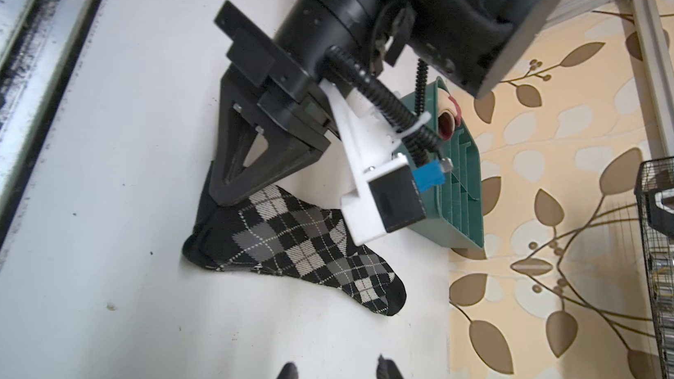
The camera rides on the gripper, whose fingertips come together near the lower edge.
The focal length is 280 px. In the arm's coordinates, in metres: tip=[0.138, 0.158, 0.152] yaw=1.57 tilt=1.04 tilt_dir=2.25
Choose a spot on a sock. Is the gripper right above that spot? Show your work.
Sock: pixel (273, 234)
Spot straight below the gripper: (156, 316)
Gap right in the picture ~ 0.089 m
Gap up in the picture ~ 0.054 m
Picture right, in the arm's axes = (cos(yaw), sin(yaw)) = (cos(1.57), sin(1.57)) = (0.001, 1.000)
Picture up, in the arm's axes = (-sin(yaw), cos(yaw)) = (-1.000, 0.001)
Move = gap right * picture right + gap up * picture up = 0.089 * (0.001, 1.000) + 0.054 * (-1.000, 0.001) = (-0.054, 0.089) m
New position = tip + move = (0.138, 0.158) + (-0.054, 0.089) = (0.084, 0.247) m
Length of the move = sqrt((-0.054)**2 + 0.089**2) = 0.104 m
Lined up (within 0.02 m)? 0.104 >= 0.02, so no
